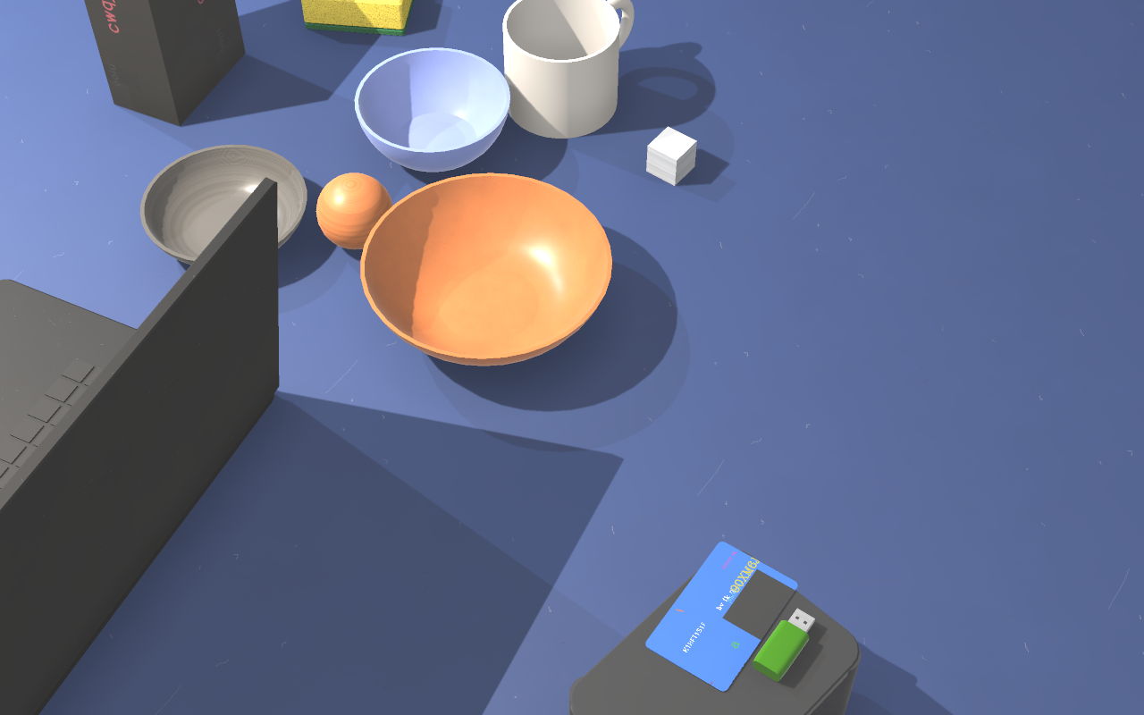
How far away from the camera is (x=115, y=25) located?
1231mm

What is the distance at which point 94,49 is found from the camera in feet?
4.431

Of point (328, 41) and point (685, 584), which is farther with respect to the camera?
point (328, 41)

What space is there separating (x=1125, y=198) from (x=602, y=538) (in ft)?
1.686

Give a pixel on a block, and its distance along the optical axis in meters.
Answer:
(671,155), 1.232 meters

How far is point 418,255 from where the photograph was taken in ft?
3.873

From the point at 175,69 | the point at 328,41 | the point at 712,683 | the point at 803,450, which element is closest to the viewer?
the point at 712,683

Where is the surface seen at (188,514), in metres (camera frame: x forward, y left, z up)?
(1.053, 0.252, -0.103)

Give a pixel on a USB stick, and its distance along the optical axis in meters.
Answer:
(784,645), 0.907 meters

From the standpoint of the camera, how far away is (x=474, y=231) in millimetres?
1197

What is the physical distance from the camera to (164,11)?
121.6cm

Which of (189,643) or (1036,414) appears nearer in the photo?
(189,643)

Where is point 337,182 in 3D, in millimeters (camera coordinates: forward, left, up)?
(1174, 172, 128)

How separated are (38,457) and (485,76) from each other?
1.876 ft

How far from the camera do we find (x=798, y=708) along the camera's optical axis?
89.3cm

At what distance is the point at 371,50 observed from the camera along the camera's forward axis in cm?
135.1

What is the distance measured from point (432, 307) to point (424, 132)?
0.186m

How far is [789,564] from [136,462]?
1.352ft

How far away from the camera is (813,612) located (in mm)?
932
